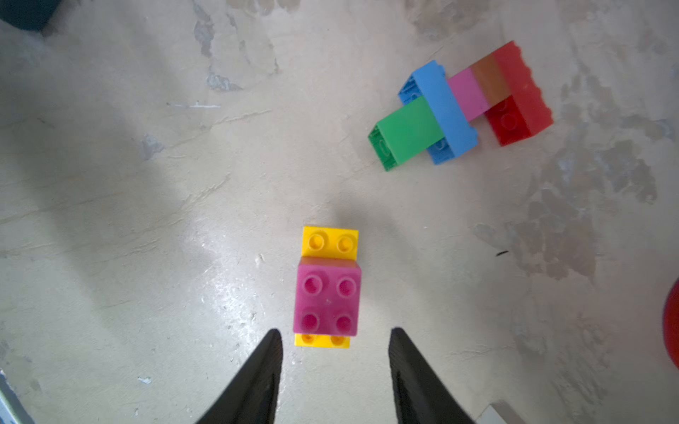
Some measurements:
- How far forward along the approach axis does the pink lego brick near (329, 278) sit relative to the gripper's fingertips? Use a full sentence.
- In the gripper's forward direction, the gap from the tips to the pink lego brick near (329, 278) measures 3.6 centimeters.
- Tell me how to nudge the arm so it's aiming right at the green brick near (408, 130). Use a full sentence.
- For a straight-on approach to the green brick near (408, 130), shift the end effector 5.0 centimeters to the right and 6.0 centimeters up.
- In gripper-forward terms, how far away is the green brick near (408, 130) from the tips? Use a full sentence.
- Moving straight along its axis, the tool tip reaches the level of the green brick near (408, 130) after 11.1 centimeters.
